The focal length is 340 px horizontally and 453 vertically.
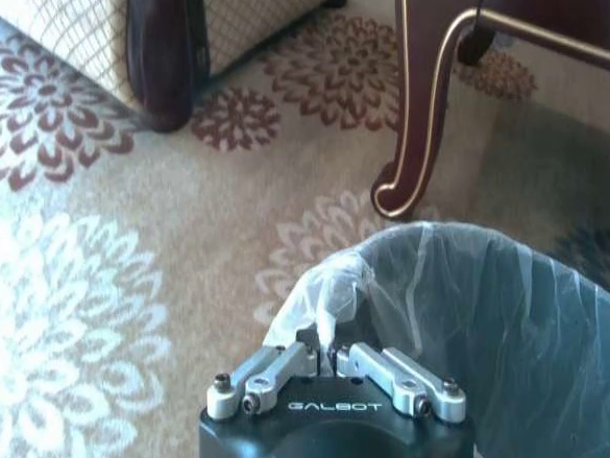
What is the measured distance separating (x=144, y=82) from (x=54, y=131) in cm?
22.9

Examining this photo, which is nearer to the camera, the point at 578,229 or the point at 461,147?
the point at 578,229

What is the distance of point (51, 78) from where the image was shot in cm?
86.3

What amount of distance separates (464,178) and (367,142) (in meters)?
0.237

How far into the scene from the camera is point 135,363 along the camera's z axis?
0.481 m

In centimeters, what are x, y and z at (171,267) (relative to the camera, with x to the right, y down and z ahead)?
(-22.5, 4.8, 57.1)

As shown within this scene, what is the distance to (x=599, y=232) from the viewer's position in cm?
73.2

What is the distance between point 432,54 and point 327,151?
0.317 meters

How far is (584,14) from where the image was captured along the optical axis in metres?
0.420

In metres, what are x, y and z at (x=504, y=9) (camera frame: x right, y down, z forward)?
(0.275, -0.227, 0.462)

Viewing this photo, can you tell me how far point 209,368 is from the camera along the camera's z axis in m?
0.479

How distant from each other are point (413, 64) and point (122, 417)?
1.930 feet

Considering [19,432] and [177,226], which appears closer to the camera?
[19,432]

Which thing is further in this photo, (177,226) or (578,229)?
(578,229)

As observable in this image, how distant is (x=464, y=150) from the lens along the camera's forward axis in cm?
86.6

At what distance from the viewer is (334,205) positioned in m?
0.705

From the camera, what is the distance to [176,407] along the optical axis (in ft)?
1.492

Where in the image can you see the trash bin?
(489,317)
